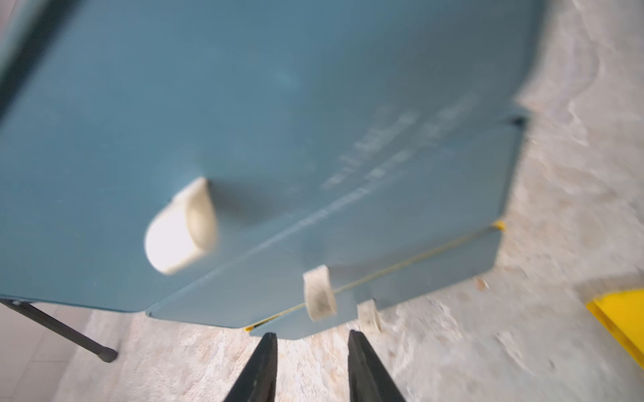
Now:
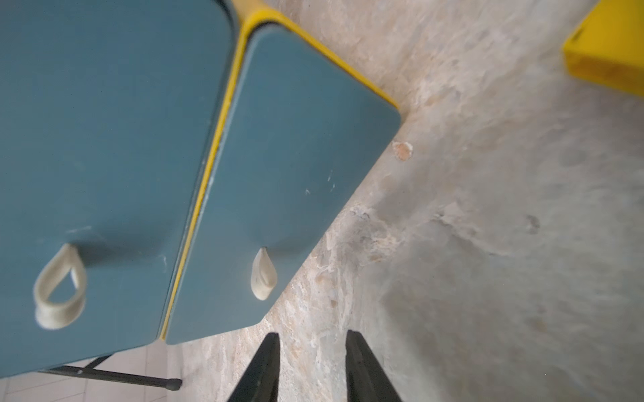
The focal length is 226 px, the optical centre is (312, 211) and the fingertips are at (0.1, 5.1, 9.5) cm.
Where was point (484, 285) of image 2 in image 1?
[516, 387]
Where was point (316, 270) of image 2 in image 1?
[379, 323]
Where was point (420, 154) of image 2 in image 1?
[492, 294]
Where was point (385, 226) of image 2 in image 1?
[455, 322]
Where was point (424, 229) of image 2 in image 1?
[484, 338]
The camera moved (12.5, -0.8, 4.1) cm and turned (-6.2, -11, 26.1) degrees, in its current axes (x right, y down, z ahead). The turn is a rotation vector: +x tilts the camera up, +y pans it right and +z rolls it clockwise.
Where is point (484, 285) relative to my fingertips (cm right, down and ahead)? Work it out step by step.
In image 1: (516, 387)
Lens distortion: small
Without the rotation = (516, 387) rotated by (6.2, 11, -26.1) degrees = (664, 255)
Disparity in x = 664 - 484 = 180 px
Pixels from centre = 664 - 312 = 352 px
Depth = (focal length · move right - pixels from centre · move ahead) / disparity = (226 · 12.5 - 352 · 4.1) / 180 = (2825 - 1443.2) / 180 = 1381.8 / 180 = 7.7 cm
Right of the camera = (x - centre x) · depth / focal length = (484 - 312) · 7.7 / 226 = 5.9 cm
Down from the camera = (y - centre y) · depth / focal length = (285 - 211) · 7.7 / 226 = 2.5 cm
From the fingertips = (right, down, depth) - fingertips = (5.9, 2.5, 7.7) - (0.1, 5.1, 9.5) = (5.8, -2.6, -1.8) cm
If I closed now, would that point be between the fingertips? no
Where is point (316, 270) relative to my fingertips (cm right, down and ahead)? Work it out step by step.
In image 1: (379, 323)
Lens distortion: small
Without the rotation = (379, 323) rotated by (6.2, 11, -26.1) degrees = (466, 252)
Disparity in x = 466 - 316 = 150 px
Pixels from centre = 466 - 312 = 154 px
Depth = (focal length · move right - pixels from centre · move ahead) / disparity = (226 · 12.5 - 154 · 4.1) / 150 = (2825 - 631.4) / 150 = 2193.6 / 150 = 14.6 cm
Right of the camera ≈ 0.3 cm
Down from the camera ≈ 3.6 cm
From the fingertips = (right, down, depth) - fingertips = (0.3, 3.6, 14.6) - (0.1, 5.1, 9.5) = (0.2, -1.5, 5.1) cm
If I closed now, would that point be between the fingertips? no
